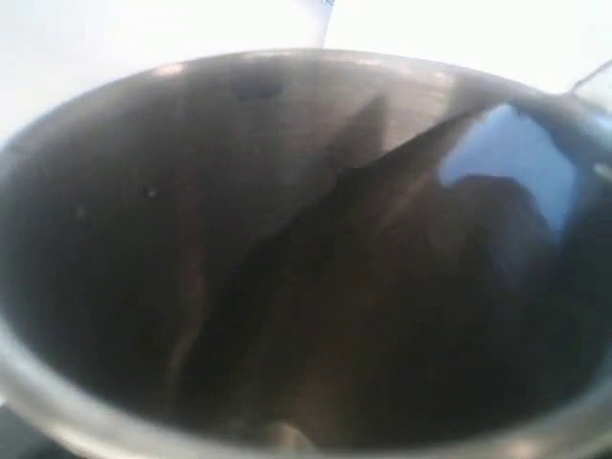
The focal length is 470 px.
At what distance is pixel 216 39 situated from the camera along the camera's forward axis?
51.6 cm

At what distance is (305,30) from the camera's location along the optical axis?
588 millimetres

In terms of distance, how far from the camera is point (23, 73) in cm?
40.6

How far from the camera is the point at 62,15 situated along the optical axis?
1.414 ft

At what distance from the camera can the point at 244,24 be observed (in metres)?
0.539

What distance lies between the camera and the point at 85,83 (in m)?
0.433

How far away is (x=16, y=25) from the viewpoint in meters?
0.408

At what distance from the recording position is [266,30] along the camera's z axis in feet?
1.822

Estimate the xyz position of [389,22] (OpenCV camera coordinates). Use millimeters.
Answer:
(89, -193, 492)

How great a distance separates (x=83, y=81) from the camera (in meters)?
0.432

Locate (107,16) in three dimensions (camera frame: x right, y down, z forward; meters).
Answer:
(-0.188, -0.183, 0.454)
